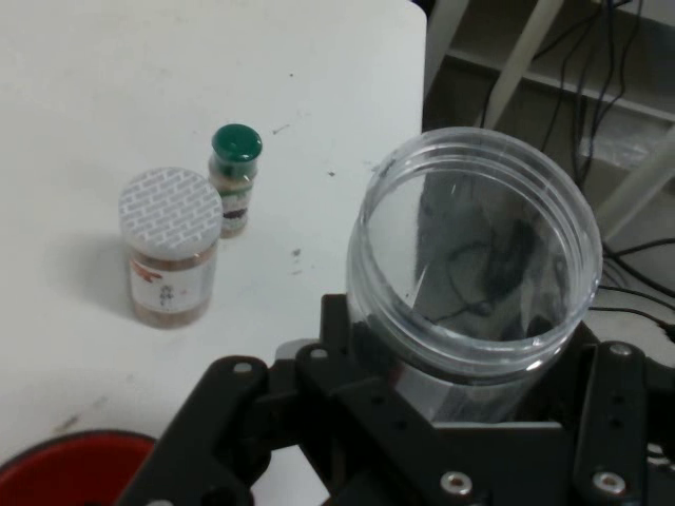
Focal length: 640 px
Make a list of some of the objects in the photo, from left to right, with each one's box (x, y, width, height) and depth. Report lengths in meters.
red bowl: [0, 431, 154, 75]; 0.390 m
green-capped spice bottle: [209, 124, 54, 114]; 0.465 m
black cable: [571, 41, 26, 143]; 1.509 m

